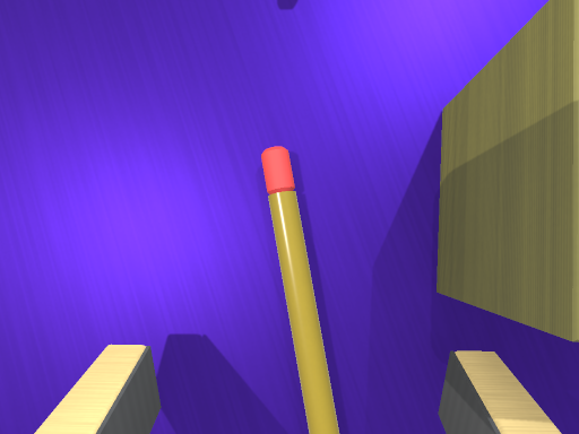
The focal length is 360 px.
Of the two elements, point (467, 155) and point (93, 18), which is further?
point (93, 18)

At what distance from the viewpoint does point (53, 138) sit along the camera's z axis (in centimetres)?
9.7

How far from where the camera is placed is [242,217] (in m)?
0.093

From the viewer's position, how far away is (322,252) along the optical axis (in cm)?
9.1

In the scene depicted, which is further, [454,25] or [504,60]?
[454,25]

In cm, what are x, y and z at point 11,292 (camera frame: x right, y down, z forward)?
(-7.3, 2.0, 9.5)

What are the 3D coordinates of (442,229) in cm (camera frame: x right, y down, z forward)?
(3.7, 0.3, 8.7)

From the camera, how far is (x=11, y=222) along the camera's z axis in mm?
96

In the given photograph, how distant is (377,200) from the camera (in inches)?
3.59

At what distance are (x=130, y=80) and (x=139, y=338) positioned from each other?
6.9 centimetres

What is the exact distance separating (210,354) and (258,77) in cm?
7.3

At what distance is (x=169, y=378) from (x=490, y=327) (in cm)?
8.1

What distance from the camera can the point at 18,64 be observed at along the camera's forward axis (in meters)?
0.100

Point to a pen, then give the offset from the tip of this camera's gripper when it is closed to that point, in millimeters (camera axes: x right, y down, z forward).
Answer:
[299, 293], offset (0, -18, 5)

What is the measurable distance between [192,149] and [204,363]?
55 mm

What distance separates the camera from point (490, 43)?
0.305 feet

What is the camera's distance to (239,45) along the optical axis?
97mm
